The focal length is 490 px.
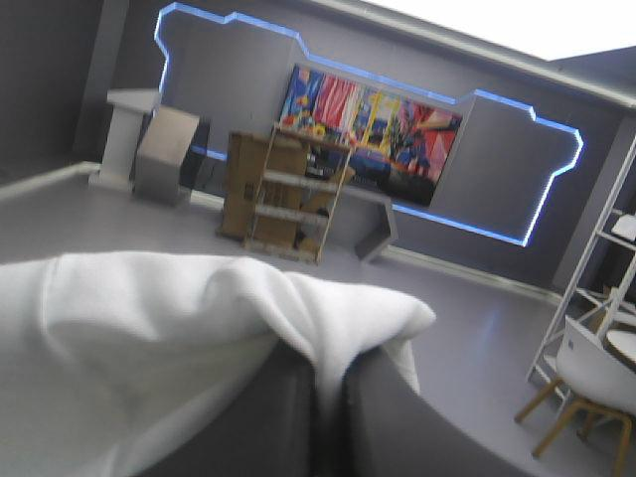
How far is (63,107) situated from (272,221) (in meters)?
2.788

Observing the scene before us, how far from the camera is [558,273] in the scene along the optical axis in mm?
5825

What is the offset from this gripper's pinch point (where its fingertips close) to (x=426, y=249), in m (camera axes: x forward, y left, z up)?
(5.846, -1.334, -0.388)

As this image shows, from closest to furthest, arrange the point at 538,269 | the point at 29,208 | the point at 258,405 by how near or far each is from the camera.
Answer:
1. the point at 258,405
2. the point at 29,208
3. the point at 538,269

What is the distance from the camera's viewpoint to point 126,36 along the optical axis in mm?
5700

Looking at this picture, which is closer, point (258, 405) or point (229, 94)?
point (258, 405)

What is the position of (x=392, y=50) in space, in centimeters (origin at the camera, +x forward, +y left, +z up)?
(545.2, -83.0, 182.8)

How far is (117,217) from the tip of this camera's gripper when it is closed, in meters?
5.025

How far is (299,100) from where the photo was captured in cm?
554.6

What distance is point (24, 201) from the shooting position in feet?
14.435

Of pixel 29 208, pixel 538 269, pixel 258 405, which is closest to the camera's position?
pixel 258 405

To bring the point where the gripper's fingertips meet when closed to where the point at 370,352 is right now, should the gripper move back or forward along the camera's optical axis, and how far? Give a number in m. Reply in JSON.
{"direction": "back", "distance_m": 0.027}

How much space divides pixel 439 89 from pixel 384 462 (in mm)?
5810

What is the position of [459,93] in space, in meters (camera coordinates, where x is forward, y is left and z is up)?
(5.528, -1.599, 1.363)

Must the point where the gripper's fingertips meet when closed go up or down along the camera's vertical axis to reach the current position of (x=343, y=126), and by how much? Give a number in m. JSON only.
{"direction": "up", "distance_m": 1.047}

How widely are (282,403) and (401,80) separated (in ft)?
18.777

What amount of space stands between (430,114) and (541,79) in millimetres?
1267

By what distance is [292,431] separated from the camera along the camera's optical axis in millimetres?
70

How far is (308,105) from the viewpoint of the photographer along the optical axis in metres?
5.555

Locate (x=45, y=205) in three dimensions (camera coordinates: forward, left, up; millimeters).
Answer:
(4457, 2444, 92)

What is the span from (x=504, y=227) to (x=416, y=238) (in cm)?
101.3

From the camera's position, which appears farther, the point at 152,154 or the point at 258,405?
the point at 152,154

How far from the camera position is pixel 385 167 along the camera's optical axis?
5.700 meters

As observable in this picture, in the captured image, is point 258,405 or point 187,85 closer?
point 258,405

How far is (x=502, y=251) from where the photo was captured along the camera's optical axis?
5893 mm

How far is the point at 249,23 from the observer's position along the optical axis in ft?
18.107

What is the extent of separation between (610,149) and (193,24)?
4.895m
